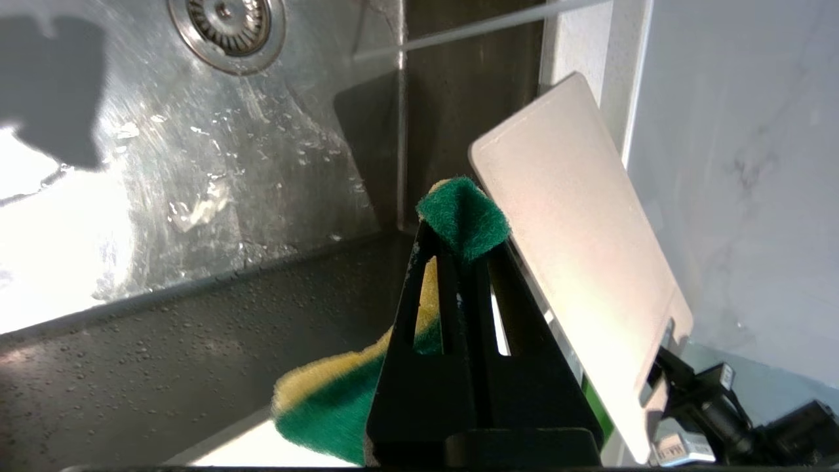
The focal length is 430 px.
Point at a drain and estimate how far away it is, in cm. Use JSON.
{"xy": [231, 30], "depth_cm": 41.9}
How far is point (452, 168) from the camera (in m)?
0.567
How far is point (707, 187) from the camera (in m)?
0.554
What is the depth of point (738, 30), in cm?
49.3
